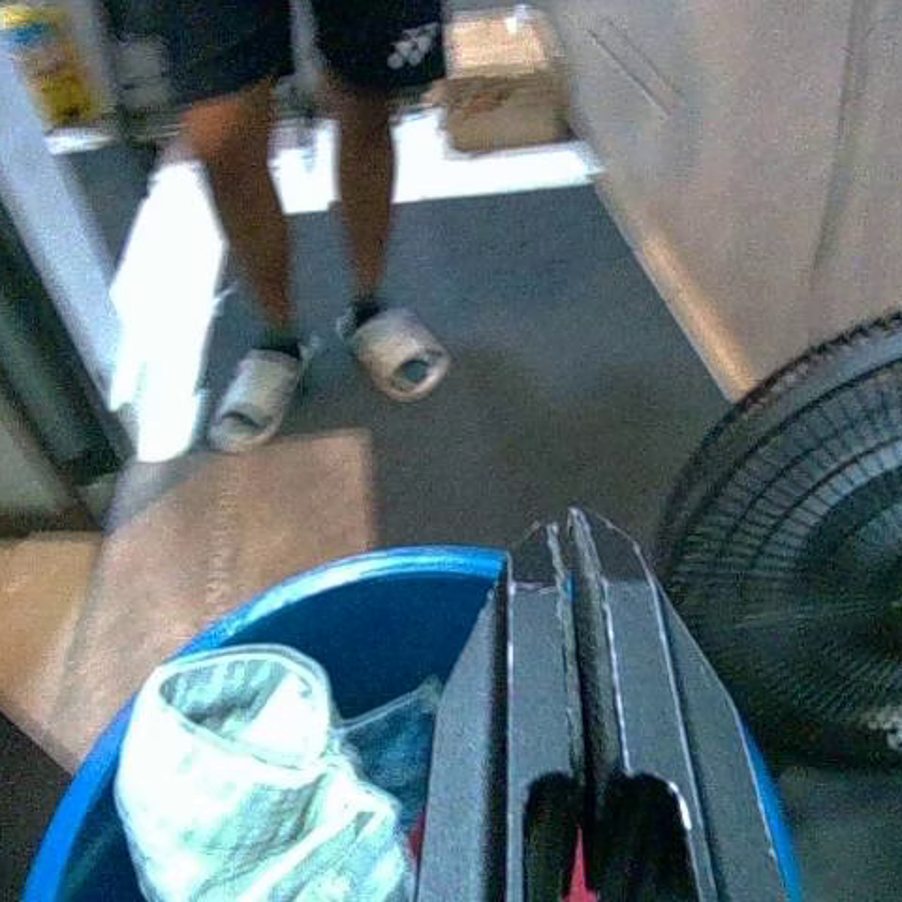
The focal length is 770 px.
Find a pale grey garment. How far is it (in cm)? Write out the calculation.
Location: (243, 803)
Edges: (117, 773), (356, 773)
Size in pixels = 356 − 117 = 239 px
Real size ≈ 9.9 cm
Distance = focal length × real size / size in pixels = 770 × 9.9 / 239 = 31.9 cm
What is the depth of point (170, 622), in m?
0.921
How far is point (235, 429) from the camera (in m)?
1.117
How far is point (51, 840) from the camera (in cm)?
30.6
